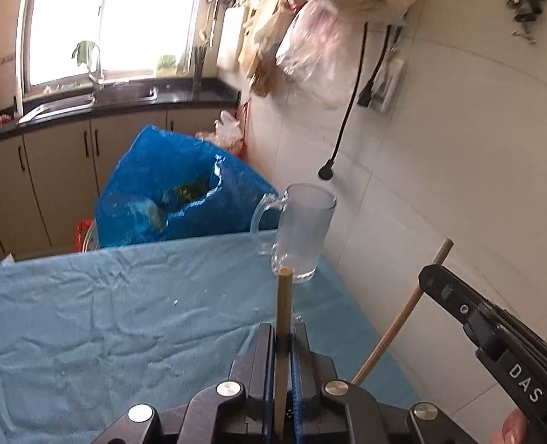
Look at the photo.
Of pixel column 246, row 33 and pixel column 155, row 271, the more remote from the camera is pixel column 246, row 33.
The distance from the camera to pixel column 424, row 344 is 44 centimetres.
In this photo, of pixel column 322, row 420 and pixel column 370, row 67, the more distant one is pixel column 370, row 67.
